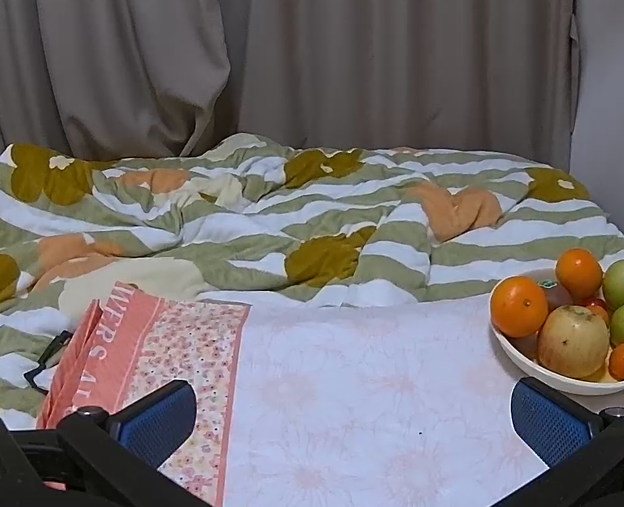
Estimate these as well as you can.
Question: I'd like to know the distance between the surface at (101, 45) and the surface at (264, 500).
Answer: My estimate is 1.368 metres.

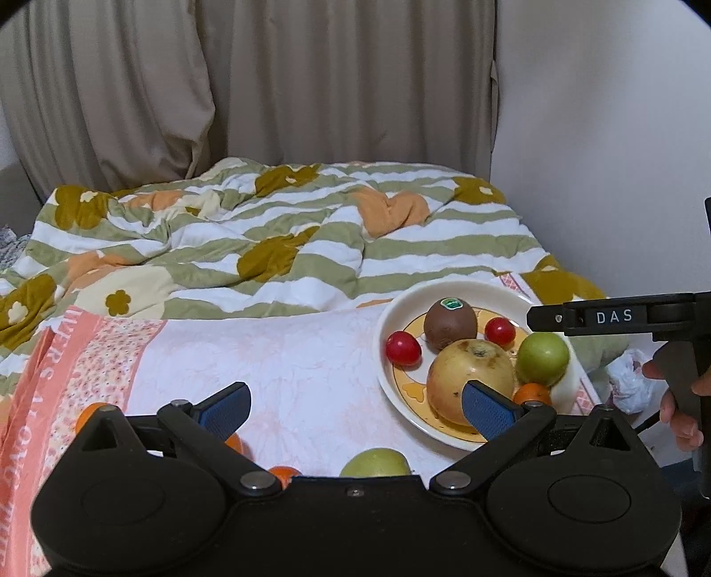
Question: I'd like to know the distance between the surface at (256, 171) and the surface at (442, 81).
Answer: My estimate is 0.831 metres.

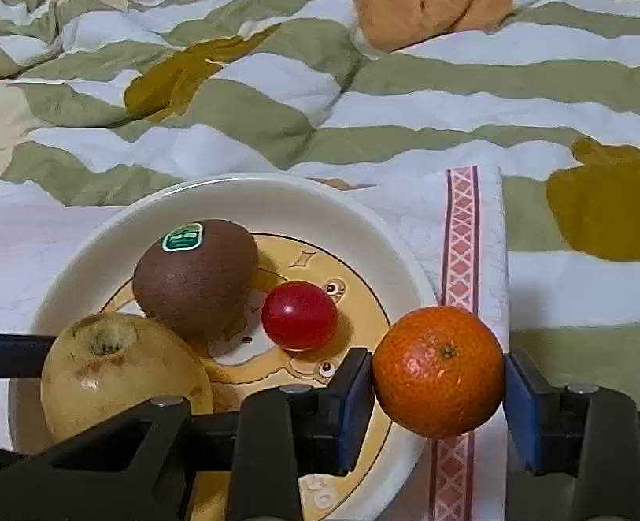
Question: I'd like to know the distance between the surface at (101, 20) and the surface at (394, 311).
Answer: My estimate is 0.800 metres.

